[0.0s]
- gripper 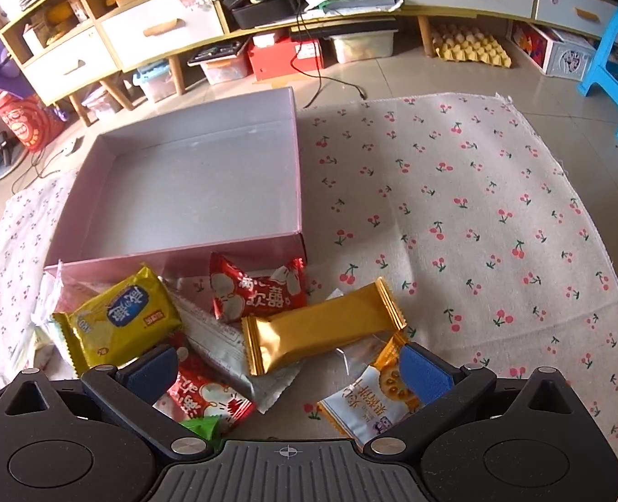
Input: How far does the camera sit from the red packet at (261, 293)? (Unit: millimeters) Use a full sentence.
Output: As far as I can tell, the red packet at (261, 293) is 235 mm from the camera.
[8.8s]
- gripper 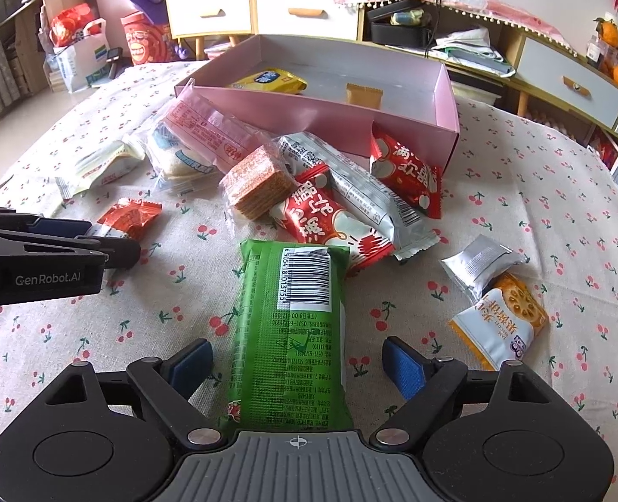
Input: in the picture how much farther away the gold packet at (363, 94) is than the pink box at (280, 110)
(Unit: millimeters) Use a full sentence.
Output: Seen from the camera, the gold packet at (363, 94) lies further off than the pink box at (280, 110) by about 61 mm.
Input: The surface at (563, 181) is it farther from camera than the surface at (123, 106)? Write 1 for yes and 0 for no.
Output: 0
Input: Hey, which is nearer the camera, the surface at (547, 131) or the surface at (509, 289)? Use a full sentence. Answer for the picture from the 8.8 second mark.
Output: Between the surface at (509, 289) and the surface at (547, 131), the nearer to the camera turns out to be the surface at (509, 289).
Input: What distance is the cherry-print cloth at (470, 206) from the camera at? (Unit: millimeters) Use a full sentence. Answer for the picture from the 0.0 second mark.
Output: The distance between the lens and the cherry-print cloth at (470, 206) is 282 mm.
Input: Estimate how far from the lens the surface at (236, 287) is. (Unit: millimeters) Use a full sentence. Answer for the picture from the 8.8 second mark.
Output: Relative to the camera, the surface at (236, 287) sits at a depth of 176 mm.
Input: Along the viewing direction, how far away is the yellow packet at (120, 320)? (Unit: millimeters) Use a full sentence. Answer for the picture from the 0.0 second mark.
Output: The camera is separated from the yellow packet at (120, 320) by 202 mm.
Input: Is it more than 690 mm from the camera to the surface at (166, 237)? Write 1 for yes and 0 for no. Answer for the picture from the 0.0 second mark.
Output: 0
